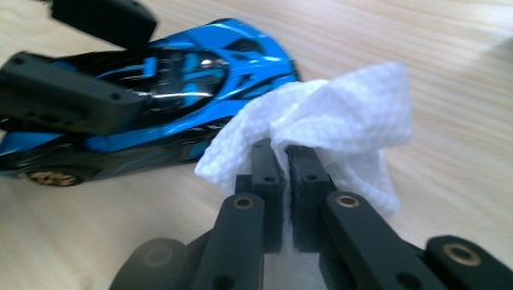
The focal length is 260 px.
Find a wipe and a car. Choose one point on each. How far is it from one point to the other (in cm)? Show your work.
Wipe: at (343, 116), depth ≈ 7.1 cm
Car: at (202, 70), depth ≈ 11.9 cm
Offset in the image plane ≈ 5.4 cm
Depth offset = 11.9 − 7.1 = 4.8 cm
Distance = √(offset in the image plane² + depth offset²) = √(5.4² + 4.8²) = 7.2 cm
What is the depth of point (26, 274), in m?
0.117
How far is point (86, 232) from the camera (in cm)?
12.0
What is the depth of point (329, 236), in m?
0.065
